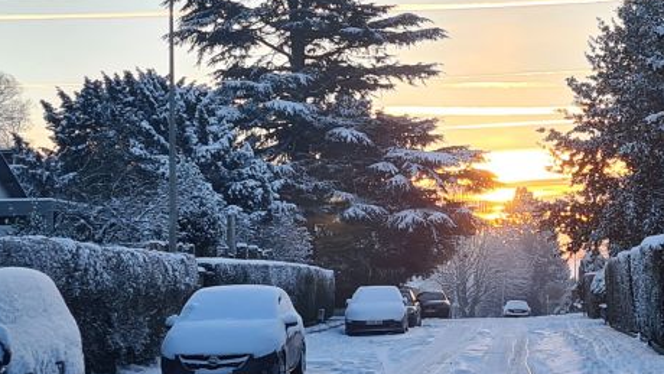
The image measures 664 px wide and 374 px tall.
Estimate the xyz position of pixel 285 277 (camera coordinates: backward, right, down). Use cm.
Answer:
(-3598, -139, 273)

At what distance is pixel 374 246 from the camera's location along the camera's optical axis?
5214 centimetres

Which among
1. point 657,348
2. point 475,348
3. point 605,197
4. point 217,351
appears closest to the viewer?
point 217,351

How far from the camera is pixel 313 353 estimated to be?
92.5ft

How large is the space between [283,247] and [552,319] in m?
13.2

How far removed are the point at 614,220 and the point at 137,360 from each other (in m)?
24.0

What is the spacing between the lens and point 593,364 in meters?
23.0

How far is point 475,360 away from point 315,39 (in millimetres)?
26205

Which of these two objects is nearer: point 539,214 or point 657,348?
point 657,348

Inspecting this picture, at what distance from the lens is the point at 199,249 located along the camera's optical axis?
40.1m

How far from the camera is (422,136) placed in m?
52.2

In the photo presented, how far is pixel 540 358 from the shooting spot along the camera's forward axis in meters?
25.7

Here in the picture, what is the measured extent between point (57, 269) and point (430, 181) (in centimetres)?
3413

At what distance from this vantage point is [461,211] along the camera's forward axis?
52.6 metres

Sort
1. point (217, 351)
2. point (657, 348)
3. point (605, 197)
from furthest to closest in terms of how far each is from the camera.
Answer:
point (605, 197) → point (657, 348) → point (217, 351)

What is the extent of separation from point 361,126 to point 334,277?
665cm

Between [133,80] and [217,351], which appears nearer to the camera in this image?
[217,351]

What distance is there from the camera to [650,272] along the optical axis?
24.9m

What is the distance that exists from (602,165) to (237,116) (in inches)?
561

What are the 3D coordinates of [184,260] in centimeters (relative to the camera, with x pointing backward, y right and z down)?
(-2503, -303, 153)

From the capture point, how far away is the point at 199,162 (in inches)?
1776

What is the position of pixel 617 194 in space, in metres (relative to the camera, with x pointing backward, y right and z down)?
(-42.45, 10.27, 0.25)
